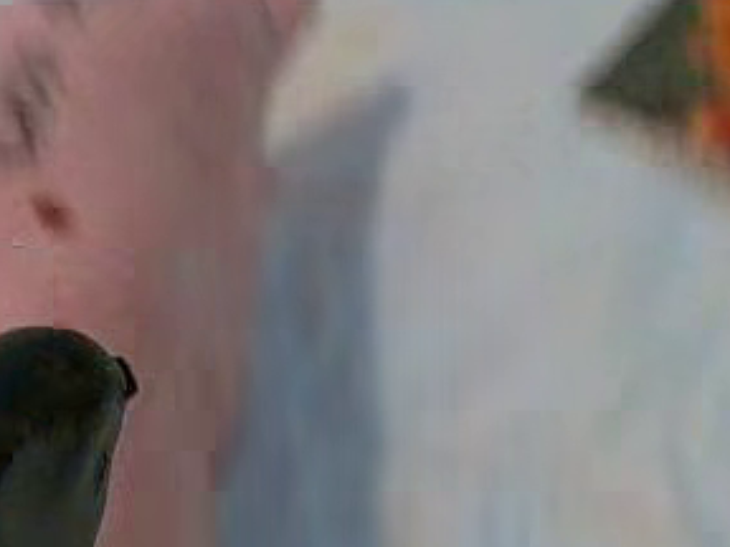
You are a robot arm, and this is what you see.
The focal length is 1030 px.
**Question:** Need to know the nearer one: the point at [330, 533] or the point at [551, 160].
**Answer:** The point at [330, 533].

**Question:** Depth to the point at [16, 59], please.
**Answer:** Approx. 28.3 centimetres.

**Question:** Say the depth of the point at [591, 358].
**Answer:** Approx. 28.6 centimetres.

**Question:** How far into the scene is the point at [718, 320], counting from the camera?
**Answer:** Approx. 27.4 centimetres.

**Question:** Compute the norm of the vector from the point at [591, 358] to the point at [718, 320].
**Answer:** Approx. 3.5 centimetres.

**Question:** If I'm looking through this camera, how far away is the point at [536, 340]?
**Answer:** Approx. 29.9 centimetres.

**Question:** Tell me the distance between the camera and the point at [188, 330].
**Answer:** Approx. 26.4 centimetres.

